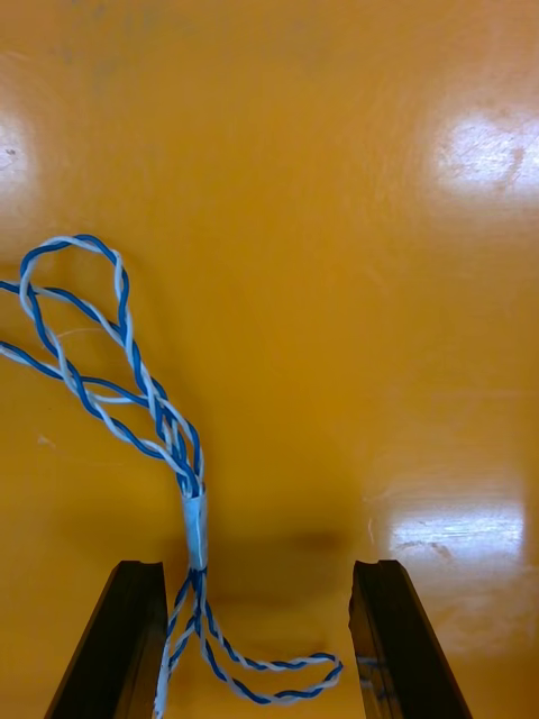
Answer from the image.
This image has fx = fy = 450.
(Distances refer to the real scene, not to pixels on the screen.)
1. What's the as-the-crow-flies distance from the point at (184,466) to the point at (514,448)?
Roughly 79 millimetres.
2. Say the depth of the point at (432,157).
Estimated at 85 millimetres.
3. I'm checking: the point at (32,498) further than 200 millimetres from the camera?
No
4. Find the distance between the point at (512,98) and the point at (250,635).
139 millimetres or so.
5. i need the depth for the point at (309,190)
About 86 millimetres from the camera.
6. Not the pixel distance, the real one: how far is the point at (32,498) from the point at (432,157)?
114 millimetres or so.
